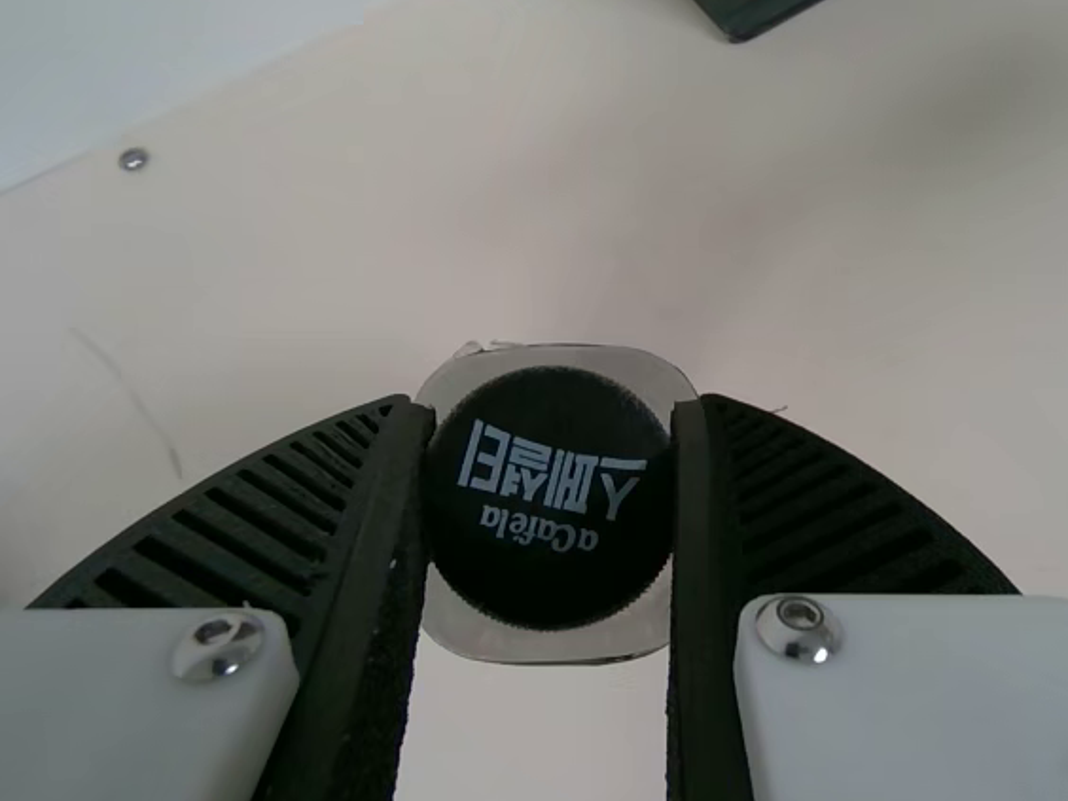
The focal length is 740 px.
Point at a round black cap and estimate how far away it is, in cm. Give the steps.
Pixel: (550, 466)
Opposite edges: (548, 368), (548, 627)
Span in the image = 627 - 368 = 259 px
Real span ≈ 3.8 cm
Distance from the camera = focal length * real span / span in the image = 740 * 3.8 / 259 = 10.9 cm
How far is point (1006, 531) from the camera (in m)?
0.329
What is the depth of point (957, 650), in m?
0.066
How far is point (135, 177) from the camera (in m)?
0.394
